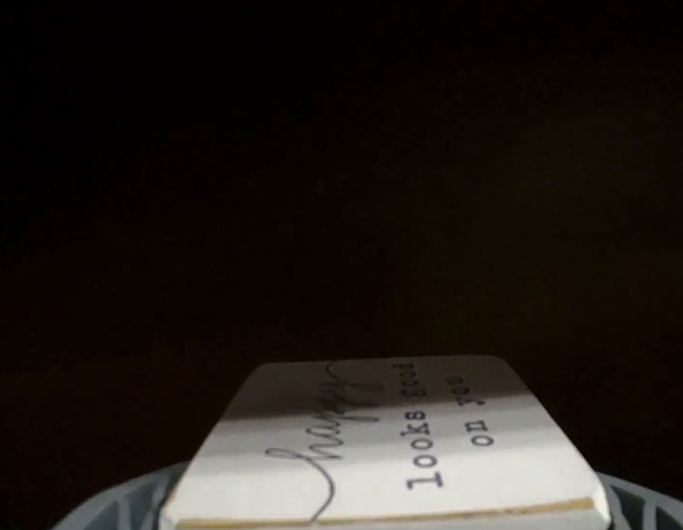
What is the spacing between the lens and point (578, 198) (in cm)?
27.7

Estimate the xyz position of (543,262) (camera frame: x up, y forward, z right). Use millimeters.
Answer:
(4, 282, 123)

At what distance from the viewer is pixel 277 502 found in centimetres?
7.2

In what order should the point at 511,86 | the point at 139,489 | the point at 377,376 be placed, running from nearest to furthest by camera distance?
the point at 139,489
the point at 377,376
the point at 511,86

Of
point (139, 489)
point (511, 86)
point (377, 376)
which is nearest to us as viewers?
point (139, 489)

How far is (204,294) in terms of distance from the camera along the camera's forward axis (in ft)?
0.98

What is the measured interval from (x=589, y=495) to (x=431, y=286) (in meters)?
0.23

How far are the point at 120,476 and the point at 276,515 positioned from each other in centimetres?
30.7

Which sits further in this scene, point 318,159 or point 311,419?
point 318,159

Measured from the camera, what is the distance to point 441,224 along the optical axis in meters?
0.28

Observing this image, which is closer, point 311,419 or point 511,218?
point 311,419

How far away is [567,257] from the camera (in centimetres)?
28.0

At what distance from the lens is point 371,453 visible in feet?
0.28

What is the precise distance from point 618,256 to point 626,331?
0.05 meters

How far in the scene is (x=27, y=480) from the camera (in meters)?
0.32

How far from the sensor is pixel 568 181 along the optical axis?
0.28 meters

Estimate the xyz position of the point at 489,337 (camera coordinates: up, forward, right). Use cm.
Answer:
(-4.4, 28.8, 9.2)

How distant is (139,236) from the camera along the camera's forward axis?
0.30m

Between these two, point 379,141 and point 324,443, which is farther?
point 379,141

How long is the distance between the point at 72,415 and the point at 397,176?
271 mm

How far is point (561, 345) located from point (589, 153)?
4.70 inches

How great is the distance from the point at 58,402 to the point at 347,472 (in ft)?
1.03

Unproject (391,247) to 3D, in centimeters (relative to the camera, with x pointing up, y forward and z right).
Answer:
(1.1, 28.9, 3.0)
